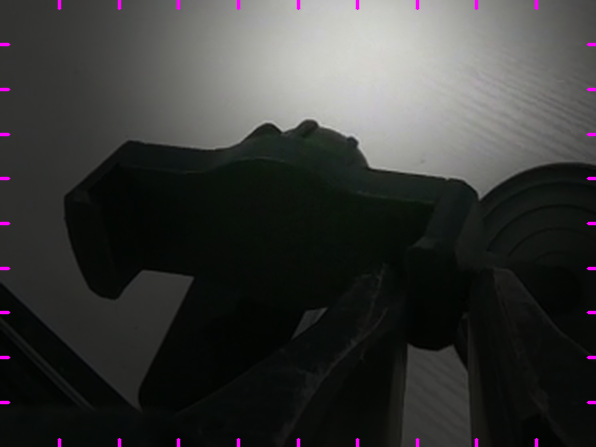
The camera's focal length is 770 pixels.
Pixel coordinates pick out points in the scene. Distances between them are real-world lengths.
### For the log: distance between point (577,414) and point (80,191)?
~10.8 cm

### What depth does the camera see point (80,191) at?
That's 15.4 cm.

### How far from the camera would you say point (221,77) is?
Its depth is about 44.0 cm.

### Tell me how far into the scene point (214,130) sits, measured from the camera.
I'd say 43.8 cm.

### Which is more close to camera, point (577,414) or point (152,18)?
Point (577,414), it seems.

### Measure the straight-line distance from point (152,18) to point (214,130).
The distance is about 8.9 cm.

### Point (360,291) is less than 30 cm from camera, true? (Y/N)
Y

